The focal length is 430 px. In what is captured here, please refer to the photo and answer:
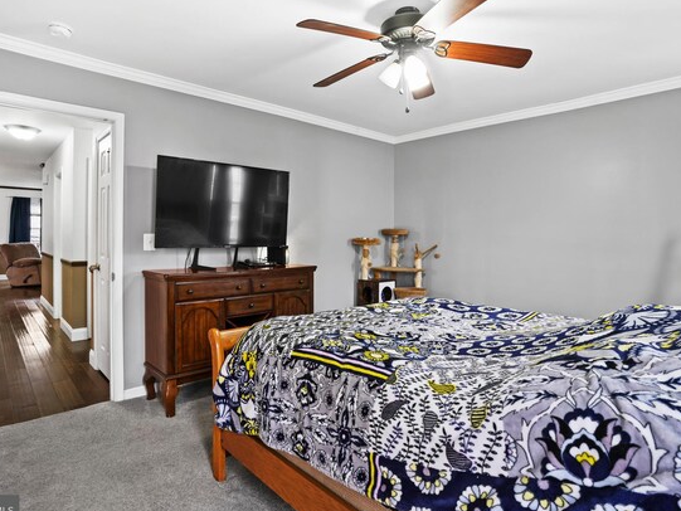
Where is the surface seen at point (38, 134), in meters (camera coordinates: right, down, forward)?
(-3.74, -1.50, 5.26)

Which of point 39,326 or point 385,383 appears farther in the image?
point 39,326

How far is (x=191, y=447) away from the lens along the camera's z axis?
2504mm

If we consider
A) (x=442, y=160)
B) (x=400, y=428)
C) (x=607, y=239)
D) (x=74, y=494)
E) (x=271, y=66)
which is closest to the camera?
(x=400, y=428)

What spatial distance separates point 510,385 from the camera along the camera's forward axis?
1.15m

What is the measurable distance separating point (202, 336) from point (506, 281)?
2.92 metres

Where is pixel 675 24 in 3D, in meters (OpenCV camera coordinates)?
(1.94, -1.34, 2.51)

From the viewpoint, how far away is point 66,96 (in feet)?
9.49

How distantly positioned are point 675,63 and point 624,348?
2858mm

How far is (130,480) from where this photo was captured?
2161 mm

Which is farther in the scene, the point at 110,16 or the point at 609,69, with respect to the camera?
the point at 609,69

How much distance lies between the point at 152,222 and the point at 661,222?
3.96 meters

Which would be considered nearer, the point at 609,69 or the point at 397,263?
the point at 609,69

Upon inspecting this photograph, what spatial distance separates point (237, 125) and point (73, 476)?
2843mm

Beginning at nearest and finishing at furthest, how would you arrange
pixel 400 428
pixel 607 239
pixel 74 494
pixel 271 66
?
pixel 400 428 < pixel 74 494 < pixel 271 66 < pixel 607 239

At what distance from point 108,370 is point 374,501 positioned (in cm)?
294

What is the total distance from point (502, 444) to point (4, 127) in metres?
6.31

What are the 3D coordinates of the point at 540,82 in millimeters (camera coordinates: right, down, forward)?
(1573, -1361, 3394)

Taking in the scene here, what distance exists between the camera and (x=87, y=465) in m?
2.29

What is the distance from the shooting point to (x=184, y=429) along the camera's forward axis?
2.73 meters

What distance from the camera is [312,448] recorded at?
4.96 feet

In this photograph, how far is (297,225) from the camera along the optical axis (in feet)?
14.1

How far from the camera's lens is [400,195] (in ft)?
17.0
